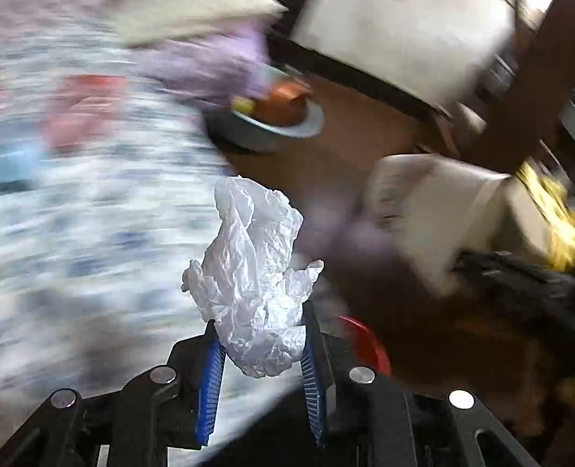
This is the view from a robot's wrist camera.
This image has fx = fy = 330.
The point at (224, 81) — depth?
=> Roughly 52.3 centimetres.
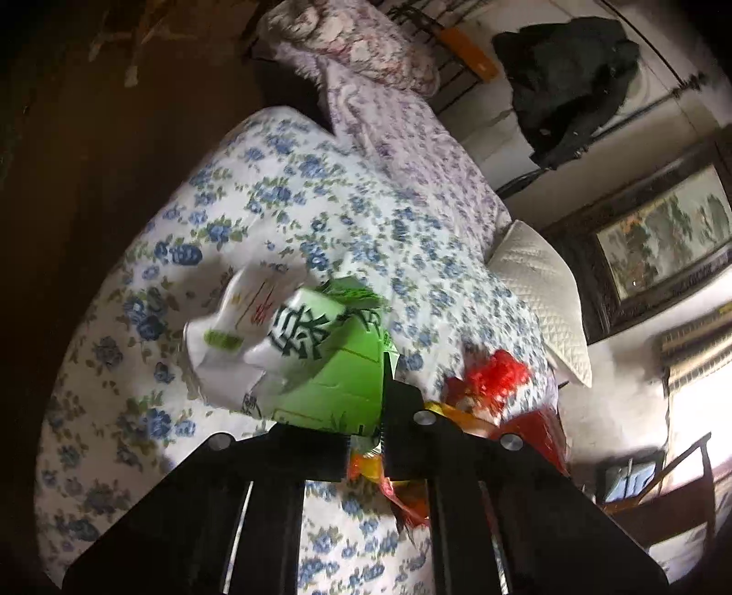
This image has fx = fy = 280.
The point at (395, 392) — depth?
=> Roughly 9.4 centimetres.
